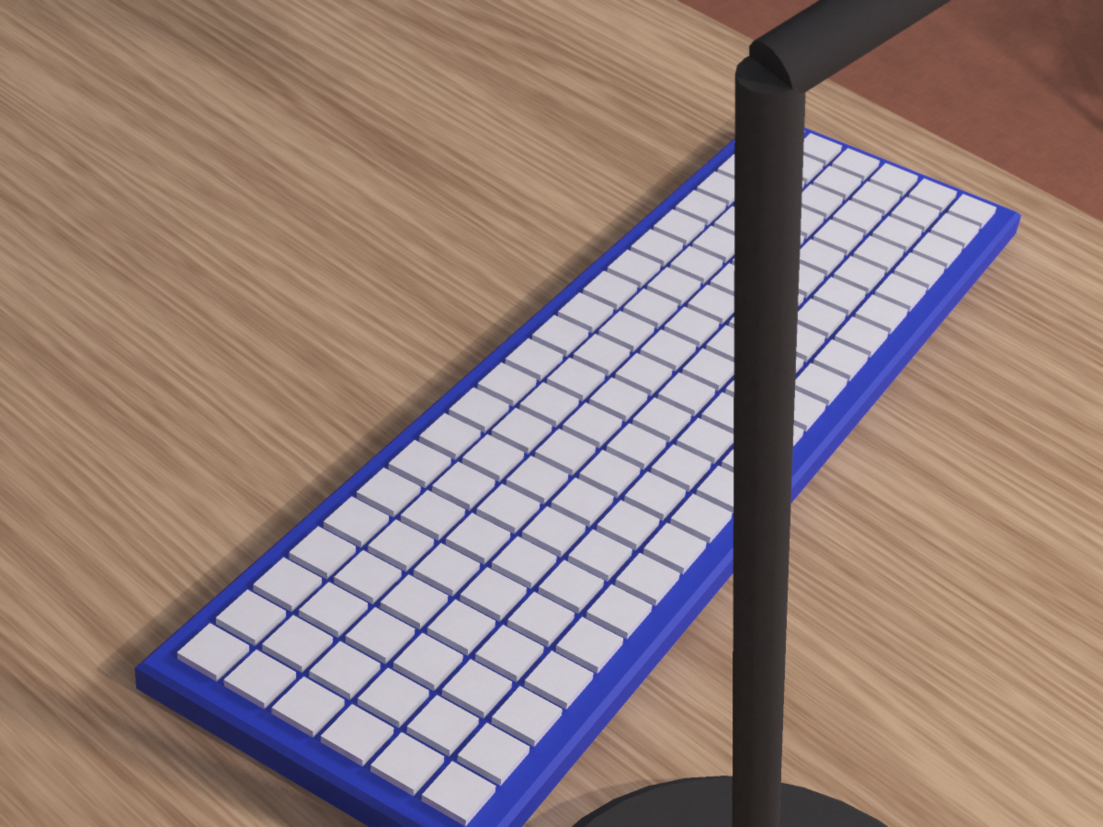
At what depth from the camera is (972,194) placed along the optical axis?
34.44 inches

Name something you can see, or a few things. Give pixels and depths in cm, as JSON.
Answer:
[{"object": "keyboard", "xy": [561, 506], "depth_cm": 69.1}]

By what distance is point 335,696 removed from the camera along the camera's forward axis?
0.614 m

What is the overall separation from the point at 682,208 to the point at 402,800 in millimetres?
339

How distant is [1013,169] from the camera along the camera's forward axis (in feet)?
7.911

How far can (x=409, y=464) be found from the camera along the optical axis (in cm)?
70.0

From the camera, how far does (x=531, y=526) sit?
0.681 metres

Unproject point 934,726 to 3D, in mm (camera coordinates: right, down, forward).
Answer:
(127, 104, 651)

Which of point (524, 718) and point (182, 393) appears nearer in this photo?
point (524, 718)

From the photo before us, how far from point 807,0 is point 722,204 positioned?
1.931m

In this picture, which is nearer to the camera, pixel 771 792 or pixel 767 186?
pixel 767 186

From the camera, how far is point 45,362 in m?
0.750

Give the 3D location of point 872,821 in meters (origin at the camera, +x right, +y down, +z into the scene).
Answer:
(0.097, 0.124, 0.595)

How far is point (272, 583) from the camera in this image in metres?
0.649

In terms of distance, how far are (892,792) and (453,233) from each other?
1.073 ft

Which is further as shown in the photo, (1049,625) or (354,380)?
(354,380)

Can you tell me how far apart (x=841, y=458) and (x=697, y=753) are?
0.163 m

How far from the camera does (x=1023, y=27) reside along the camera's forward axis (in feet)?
8.840
